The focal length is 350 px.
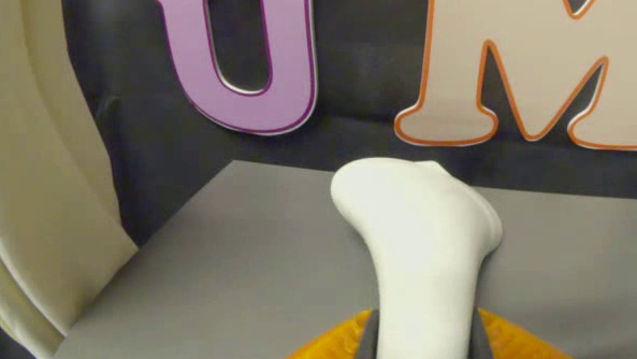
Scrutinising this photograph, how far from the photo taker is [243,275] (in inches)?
8.68

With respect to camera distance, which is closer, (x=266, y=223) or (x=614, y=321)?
(x=614, y=321)

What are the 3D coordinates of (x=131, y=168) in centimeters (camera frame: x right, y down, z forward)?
(-41.4, -2.4, 68.6)

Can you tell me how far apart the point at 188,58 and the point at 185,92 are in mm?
66

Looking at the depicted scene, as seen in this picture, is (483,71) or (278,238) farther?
(483,71)

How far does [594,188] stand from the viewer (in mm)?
375

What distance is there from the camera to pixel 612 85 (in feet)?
0.944

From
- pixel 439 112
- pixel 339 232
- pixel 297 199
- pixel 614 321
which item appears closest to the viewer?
pixel 614 321

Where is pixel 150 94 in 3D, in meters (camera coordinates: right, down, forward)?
(-0.300, -0.158, 0.541)

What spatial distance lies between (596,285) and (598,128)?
28.1cm

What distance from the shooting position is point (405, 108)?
0.412m

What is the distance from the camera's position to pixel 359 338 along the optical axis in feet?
0.413

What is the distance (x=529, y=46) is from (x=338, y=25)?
21.9 cm

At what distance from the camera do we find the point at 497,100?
0.359 meters

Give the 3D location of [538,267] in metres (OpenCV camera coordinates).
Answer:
(0.138, 0.068, 0.189)

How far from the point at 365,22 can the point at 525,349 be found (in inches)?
15.10

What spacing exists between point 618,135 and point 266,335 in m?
0.456

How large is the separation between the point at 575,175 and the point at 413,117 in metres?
0.240

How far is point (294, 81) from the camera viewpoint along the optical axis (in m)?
0.443

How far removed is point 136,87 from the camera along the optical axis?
0.541 meters

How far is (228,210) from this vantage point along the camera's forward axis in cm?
28.6

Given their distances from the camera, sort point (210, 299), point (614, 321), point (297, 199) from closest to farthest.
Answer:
point (614, 321) < point (210, 299) < point (297, 199)

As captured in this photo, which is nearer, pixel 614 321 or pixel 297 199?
pixel 614 321
